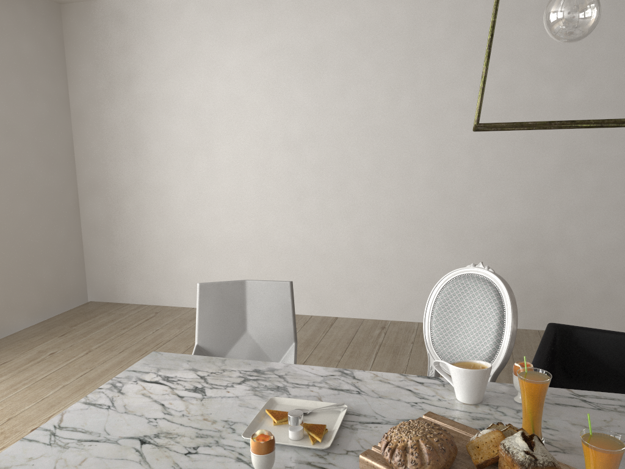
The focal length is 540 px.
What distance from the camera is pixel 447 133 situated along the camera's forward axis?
3563 millimetres

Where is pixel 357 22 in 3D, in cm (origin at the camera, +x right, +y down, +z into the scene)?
(30, -141, 360)

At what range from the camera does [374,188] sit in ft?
12.3

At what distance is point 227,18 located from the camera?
3.84 meters

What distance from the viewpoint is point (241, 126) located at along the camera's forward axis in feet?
13.0

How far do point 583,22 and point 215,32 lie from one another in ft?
11.2

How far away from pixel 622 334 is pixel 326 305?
2359 millimetres

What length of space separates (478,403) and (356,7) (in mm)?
2934

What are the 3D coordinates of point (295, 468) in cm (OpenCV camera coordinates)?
(-4, 49, 113)

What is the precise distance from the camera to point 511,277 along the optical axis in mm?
3599

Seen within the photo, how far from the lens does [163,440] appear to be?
49.2 inches

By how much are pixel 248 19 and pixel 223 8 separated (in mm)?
204

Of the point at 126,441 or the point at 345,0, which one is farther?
the point at 345,0

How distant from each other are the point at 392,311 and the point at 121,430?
9.06 feet

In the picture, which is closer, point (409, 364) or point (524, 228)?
point (409, 364)

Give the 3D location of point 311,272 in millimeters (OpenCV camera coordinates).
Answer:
(-7, 276, 3980)

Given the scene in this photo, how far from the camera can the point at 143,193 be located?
4258 mm

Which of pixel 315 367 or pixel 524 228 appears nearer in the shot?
pixel 315 367

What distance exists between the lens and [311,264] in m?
3.97

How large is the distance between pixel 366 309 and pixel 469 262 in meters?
0.80

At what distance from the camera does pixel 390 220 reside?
376 cm

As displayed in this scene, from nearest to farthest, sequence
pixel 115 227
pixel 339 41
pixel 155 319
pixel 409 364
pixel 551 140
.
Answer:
pixel 409 364, pixel 551 140, pixel 339 41, pixel 155 319, pixel 115 227

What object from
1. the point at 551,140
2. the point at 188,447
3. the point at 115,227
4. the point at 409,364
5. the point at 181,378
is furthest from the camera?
the point at 115,227
